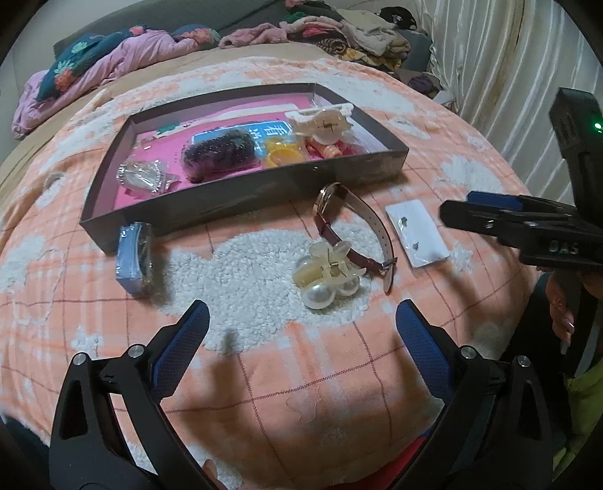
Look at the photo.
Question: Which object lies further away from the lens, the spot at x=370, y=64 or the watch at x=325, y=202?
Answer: The spot at x=370, y=64

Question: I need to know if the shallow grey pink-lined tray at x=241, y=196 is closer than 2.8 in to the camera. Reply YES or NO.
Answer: NO

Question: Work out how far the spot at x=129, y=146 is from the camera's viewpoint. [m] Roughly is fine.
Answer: 0.23 m

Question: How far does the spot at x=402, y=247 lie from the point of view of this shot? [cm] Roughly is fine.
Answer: 18 cm

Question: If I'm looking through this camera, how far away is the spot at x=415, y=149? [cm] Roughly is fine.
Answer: 27 cm

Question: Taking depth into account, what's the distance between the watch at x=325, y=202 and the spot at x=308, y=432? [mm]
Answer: 163 mm

